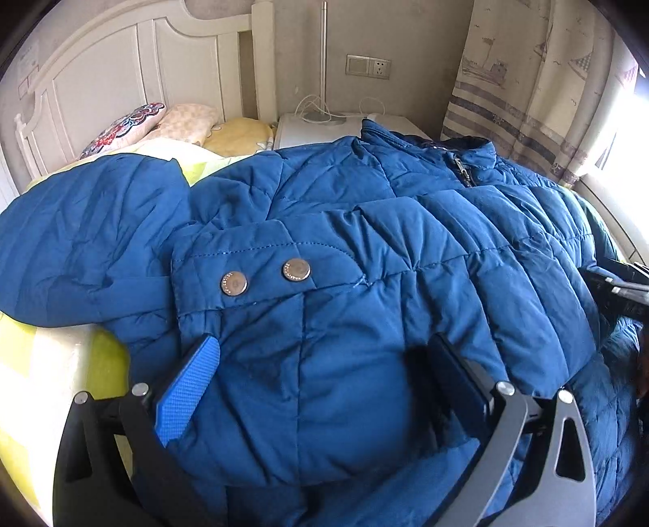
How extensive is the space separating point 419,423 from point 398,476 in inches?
1.02

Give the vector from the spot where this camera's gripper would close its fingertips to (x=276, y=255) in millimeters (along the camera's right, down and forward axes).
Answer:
(-24, -42, 0)

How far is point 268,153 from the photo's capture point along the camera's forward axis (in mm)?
237

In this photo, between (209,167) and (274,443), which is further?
(209,167)

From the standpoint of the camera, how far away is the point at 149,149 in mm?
226

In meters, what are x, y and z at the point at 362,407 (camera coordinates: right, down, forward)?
(0.017, 0.059, 0.094)

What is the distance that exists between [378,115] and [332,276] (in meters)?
0.970

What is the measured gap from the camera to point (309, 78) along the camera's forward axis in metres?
0.731

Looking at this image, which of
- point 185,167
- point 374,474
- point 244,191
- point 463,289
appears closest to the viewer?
point 374,474

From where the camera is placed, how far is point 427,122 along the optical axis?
91.0cm

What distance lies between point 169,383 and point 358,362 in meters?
0.077

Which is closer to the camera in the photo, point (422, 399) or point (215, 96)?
point (422, 399)

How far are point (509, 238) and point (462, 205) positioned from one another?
0.151ft

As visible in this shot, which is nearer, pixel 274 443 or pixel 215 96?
pixel 274 443

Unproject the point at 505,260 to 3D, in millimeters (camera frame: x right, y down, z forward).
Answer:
(124, -5, 137)

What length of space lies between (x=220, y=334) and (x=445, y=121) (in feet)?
3.073

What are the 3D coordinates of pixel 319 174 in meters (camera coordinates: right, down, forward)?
(-0.003, -0.084, 0.212)

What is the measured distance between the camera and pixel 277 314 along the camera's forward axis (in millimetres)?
115

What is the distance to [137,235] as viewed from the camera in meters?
0.123

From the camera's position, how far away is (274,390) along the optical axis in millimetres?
96

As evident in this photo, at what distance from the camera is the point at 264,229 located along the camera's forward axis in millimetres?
142

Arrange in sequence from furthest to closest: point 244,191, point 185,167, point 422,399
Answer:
point 185,167 > point 244,191 > point 422,399

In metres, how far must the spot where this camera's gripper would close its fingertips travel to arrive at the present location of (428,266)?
0.071

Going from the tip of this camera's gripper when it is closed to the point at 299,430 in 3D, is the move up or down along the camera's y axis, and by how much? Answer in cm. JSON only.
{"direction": "down", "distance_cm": 3.2}

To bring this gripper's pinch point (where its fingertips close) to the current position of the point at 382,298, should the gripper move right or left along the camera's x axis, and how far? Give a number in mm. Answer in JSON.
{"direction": "right", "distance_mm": 30}

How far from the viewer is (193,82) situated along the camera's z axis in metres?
0.634

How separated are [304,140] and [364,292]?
67.0 centimetres
